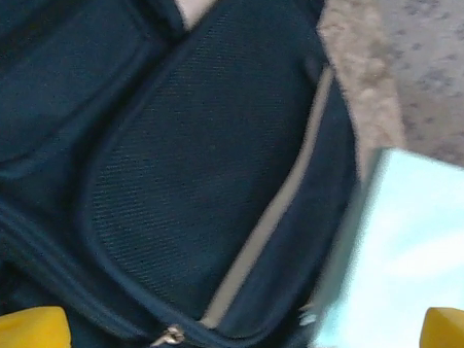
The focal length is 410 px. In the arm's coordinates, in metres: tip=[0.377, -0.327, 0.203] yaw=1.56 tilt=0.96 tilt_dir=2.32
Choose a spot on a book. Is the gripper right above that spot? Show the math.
Book: at (429, 271)
Spot straight below the gripper: (47, 287)
Gap right in the image ≈ 0.077 m
Gap up in the image ≈ 0.010 m
Image right, in the arm's axes = (cos(yaw), sin(yaw)) = (cos(1.56), sin(1.56)) = (0.011, 1.000)
Image up, in the arm's axes = (-sin(yaw), cos(yaw)) = (-1.000, 0.011)
Move = gap right * image right + gap up * image up = 0.077 * (0.011, 1.000) + 0.010 * (-1.000, 0.011) = (-0.009, 0.077) m
New position = tip + move = (0.377, -0.327) + (-0.009, 0.077) = (0.368, -0.250) m
Length of the move = sqrt((-0.009)^2 + 0.077^2) = 0.078 m
Lined up (within 0.02 m)? 0.078 >= 0.02, so no
